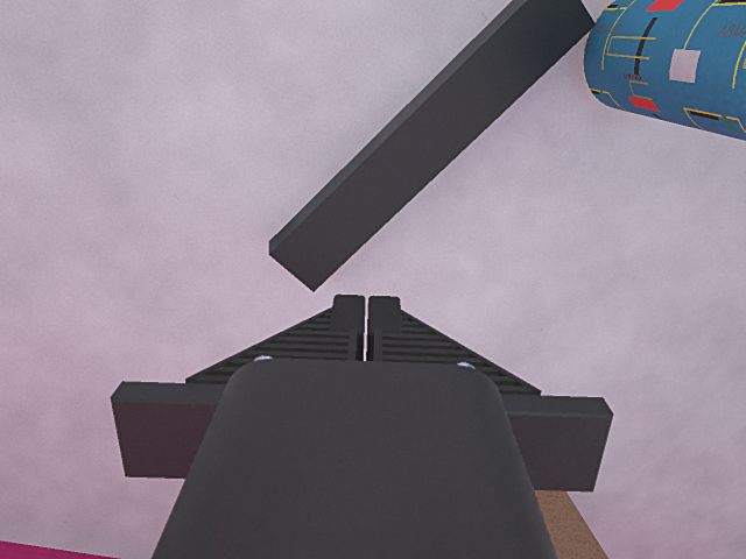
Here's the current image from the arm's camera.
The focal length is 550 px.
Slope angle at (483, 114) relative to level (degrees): 0
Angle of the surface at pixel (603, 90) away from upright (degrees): 0
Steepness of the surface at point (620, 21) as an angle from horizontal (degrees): 90
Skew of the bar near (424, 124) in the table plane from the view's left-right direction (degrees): 43
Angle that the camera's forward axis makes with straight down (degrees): 27
